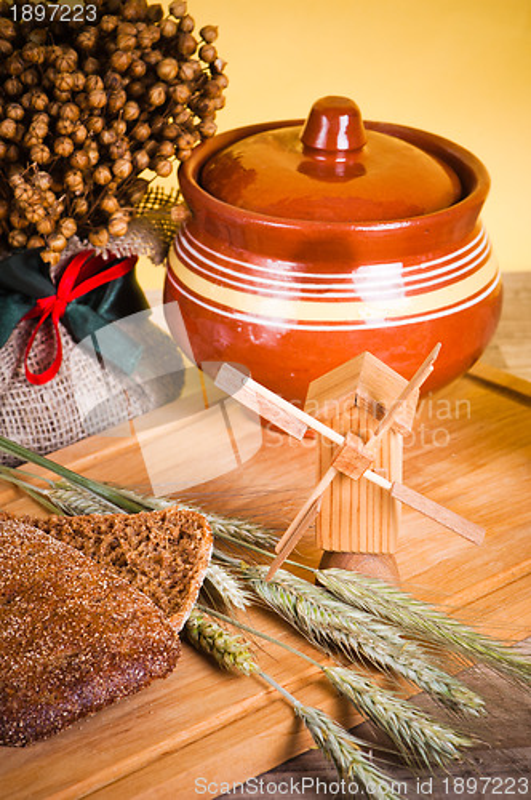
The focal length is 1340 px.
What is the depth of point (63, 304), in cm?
81.1
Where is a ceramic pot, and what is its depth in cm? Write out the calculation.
Location: (331, 248)
Edge pixels: (175, 245), (491, 255)
Apparent size = √((491 - 175)² + (255 - 245)²) = 316 px
Physical size ≈ 17.6 cm
Distance from the camera = focal length × physical size / apparent size = 1340 × 17.6 / 316 = 74.6 cm
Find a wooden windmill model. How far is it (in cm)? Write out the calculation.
Location: (351, 458)
Edge pixels: (322, 378), (392, 570)
Apparent size = √((392 - 322)² + (570 - 378)²) = 204 px
Physical size ≈ 9.8 cm
Distance from the camera = focal length × physical size / apparent size = 1340 × 9.8 / 204 = 64.4 cm
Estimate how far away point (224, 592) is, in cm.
66.3
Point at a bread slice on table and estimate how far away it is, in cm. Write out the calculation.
Location: (144, 551)
Edge pixels: (24, 517), (205, 572)
Apparent size = √((205 - 24)² + (572 - 517)²) = 189 px
Physical size ≈ 9.5 cm
Distance from the camera = focal length × physical size / apparent size = 1340 × 9.5 / 189 = 67.4 cm
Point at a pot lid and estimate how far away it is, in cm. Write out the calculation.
Location: (331, 170)
Edge pixels: (203, 167), (456, 176)
Apparent size = √((456 - 203)² + (176 - 167)²) = 253 px
Physical size ≈ 14.2 cm
Distance from the camera = focal length × physical size / apparent size = 1340 × 14.2 / 253 = 75.2 cm
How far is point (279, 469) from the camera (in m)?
0.80
